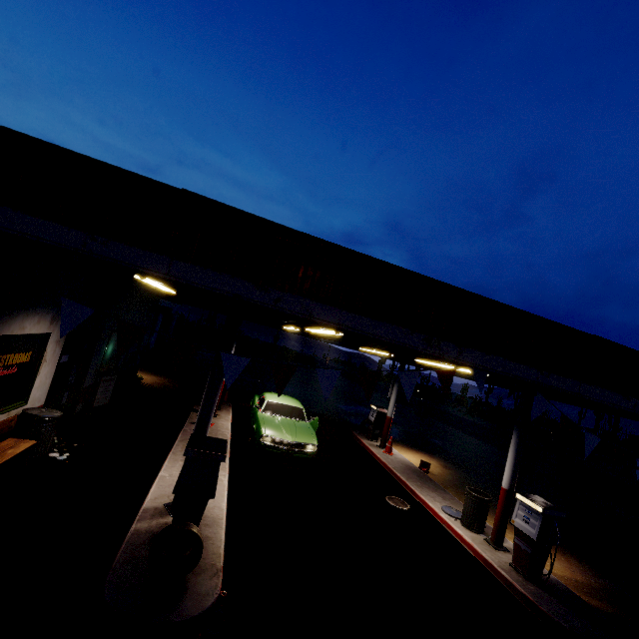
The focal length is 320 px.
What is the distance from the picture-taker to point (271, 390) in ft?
71.3

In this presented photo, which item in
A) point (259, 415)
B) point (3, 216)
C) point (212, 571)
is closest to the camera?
point (3, 216)

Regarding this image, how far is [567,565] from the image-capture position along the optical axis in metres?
8.06

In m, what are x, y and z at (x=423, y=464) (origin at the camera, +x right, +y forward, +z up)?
(4.20, 12.85, -5.84)

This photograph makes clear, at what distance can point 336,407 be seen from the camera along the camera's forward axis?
21781 mm

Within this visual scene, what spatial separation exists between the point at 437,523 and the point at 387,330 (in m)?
7.82

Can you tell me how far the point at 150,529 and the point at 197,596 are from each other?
1.52 metres

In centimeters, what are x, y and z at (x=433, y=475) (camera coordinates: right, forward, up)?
(444, 1242, -608)

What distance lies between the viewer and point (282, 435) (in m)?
9.62

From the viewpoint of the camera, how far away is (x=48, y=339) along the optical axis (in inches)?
270

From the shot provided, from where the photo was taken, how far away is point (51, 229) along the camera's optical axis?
266 centimetres

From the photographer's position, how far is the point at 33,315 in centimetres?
617

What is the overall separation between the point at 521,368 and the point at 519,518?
5359mm

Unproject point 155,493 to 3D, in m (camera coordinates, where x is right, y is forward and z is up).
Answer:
(-3.17, 6.18, -3.37)

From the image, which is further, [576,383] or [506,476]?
[506,476]

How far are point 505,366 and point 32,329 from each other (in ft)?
27.0

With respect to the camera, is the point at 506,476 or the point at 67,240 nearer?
the point at 67,240

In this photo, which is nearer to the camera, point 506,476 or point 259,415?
point 506,476

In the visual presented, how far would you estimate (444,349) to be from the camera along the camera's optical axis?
359 centimetres

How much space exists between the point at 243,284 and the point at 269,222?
2.09 feet

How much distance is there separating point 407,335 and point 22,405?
7.94 meters

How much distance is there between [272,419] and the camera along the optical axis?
1062cm

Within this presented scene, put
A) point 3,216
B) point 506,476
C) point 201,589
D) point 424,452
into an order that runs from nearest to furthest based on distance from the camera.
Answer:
point 3,216 < point 201,589 < point 506,476 < point 424,452
